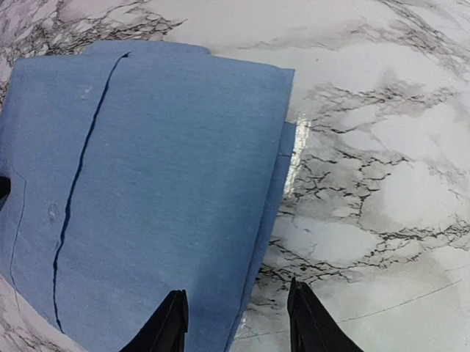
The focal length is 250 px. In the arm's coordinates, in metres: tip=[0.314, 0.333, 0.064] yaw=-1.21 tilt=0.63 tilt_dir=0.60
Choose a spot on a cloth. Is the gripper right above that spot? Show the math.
Cloth: at (145, 155)
Where the gripper would land: (246, 273)
Error right in the picture ~ -0.058 m
Error up in the picture ~ 0.072 m
Picture right, in the arm's axes = (cos(yaw), sin(yaw)) = (cos(-1.21), sin(-1.21)) = (0.353, -0.936)
Picture up, in the arm's axes = (-sin(yaw), cos(yaw)) = (0.936, 0.353)
Move = error right * picture right + error up * picture up = -0.058 * (0.353, -0.936) + 0.072 * (0.936, 0.353) = (0.047, 0.080) m
Target = tip + move = (0.314, 0.333) + (0.047, 0.080) = (0.361, 0.413) m
Distance to move = sqrt(0.047**2 + 0.080**2) = 0.093 m
Lined up (within 0.02 m)? 0.093 >= 0.02, so no
